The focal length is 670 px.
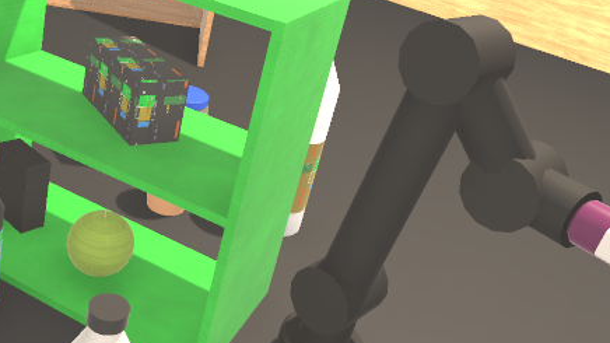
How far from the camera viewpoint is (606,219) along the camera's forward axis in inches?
23.85

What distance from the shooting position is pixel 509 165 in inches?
25.17

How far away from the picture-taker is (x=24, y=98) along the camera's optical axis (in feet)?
2.419

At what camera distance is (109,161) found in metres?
0.664

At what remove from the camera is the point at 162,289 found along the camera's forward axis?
0.821 metres

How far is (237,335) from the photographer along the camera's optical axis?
0.803 metres

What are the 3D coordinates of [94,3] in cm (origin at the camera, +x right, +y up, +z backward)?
(-59.1, 47.1, -180.6)

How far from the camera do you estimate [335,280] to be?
2.330ft

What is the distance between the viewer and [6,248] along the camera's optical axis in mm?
802

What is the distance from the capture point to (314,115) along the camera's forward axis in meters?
0.763

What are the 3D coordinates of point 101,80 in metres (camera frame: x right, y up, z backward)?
(-0.232, 0.103, -0.742)
